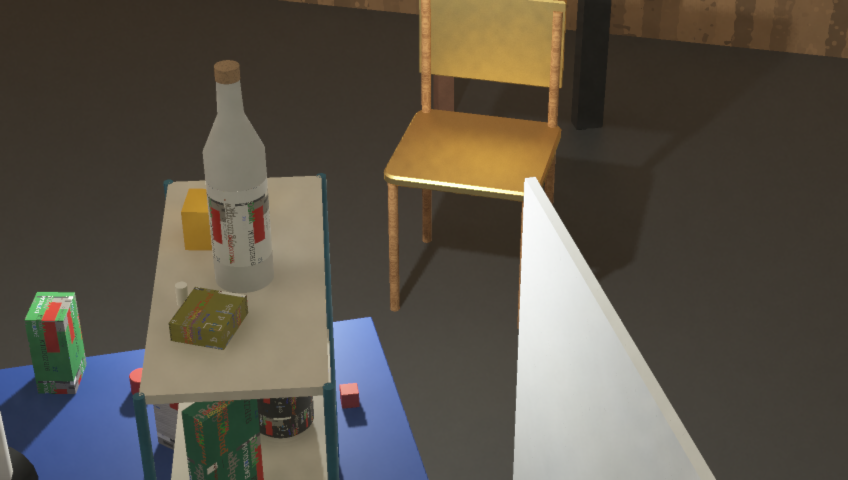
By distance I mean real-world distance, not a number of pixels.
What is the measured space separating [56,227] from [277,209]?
2792mm

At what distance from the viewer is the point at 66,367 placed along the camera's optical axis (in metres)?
2.509

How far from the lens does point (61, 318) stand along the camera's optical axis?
8.071 feet

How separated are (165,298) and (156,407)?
60.3cm

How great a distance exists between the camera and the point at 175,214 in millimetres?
1997

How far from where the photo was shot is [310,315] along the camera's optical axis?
179.6 centimetres

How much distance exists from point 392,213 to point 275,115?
53.01 inches

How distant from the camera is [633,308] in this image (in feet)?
13.906

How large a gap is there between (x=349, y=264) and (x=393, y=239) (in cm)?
38.0

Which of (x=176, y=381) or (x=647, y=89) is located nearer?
(x=176, y=381)

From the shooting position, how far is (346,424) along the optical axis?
8.104ft

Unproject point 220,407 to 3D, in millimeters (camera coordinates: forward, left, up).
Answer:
(1787, 252, -207)

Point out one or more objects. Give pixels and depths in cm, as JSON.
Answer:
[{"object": "box", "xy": [55, 342], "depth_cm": 248.0}, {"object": "cap", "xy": [181, 292], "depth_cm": 180.0}]

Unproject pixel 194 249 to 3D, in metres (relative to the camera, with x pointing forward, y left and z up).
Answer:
(1.920, 0.305, -0.013)

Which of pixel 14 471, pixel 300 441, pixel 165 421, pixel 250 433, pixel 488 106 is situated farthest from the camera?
pixel 488 106

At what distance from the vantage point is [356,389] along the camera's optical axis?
8.204 feet

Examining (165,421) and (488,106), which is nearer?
(165,421)

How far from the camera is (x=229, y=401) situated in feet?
5.896
